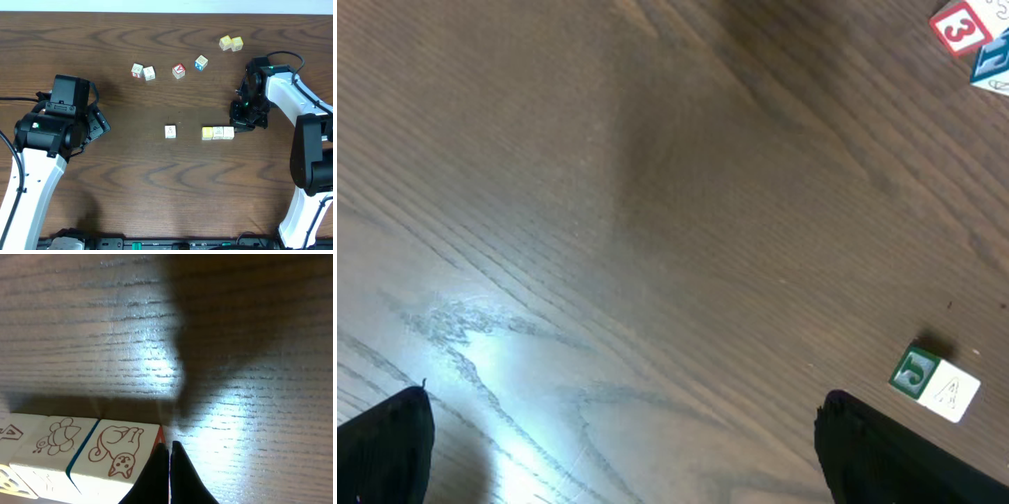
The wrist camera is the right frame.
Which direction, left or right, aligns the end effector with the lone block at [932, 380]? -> right
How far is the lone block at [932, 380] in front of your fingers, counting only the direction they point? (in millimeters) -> 138 mm
